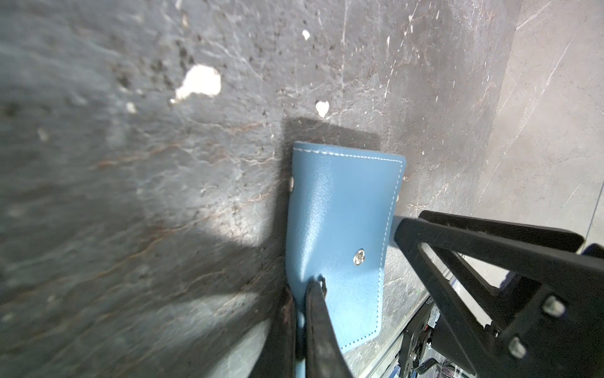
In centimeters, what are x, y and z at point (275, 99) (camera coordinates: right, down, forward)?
(-1.0, -2.7, 7.8)

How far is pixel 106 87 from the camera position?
47 millimetres

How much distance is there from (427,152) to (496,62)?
321 millimetres

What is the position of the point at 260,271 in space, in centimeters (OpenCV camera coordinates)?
(-1.7, 3.6, 8.8)

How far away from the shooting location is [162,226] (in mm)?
60

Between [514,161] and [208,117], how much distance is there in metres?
0.679

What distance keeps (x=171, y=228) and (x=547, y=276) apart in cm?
13.4

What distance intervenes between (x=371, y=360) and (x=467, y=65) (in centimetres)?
31.7

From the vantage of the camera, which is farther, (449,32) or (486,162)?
(486,162)

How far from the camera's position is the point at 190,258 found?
0.067 meters

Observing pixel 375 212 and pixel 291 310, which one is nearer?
pixel 291 310

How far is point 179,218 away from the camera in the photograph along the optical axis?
0.063 m

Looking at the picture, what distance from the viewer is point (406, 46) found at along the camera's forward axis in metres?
0.138

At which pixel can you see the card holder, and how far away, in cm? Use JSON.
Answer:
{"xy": [343, 202], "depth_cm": 9.0}

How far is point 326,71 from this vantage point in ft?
0.303

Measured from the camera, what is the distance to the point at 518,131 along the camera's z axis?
19.18 inches

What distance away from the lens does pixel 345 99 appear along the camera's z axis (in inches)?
4.13

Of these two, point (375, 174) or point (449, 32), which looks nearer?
point (375, 174)
